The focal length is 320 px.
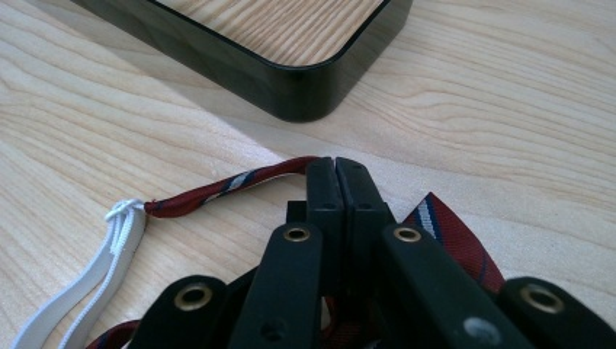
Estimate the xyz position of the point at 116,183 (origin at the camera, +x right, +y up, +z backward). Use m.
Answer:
(-0.071, -0.003, -0.118)

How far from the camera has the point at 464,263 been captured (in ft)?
0.257

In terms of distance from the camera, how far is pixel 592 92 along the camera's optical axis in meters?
0.134

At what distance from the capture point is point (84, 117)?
132 mm

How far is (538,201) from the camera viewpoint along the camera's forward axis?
0.112 meters

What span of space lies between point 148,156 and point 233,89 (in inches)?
1.71

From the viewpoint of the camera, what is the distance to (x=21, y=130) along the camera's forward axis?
0.426ft

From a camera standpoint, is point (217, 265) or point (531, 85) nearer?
point (217, 265)

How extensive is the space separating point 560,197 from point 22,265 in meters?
0.187

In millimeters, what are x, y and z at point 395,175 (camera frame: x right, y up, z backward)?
(33, 0, -117)

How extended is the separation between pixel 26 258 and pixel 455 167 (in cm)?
15.4

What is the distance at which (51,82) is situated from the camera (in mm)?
142

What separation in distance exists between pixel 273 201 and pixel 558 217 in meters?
0.100

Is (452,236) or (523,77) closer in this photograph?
(452,236)

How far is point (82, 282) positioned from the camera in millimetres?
99

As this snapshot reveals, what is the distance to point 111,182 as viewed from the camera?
11.8cm

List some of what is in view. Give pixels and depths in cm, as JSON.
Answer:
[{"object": "white elastic", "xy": [109, 255], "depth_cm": 10.5}, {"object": "red fabric strap", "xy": [218, 191], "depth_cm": 10.8}]

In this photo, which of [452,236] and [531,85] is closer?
[452,236]
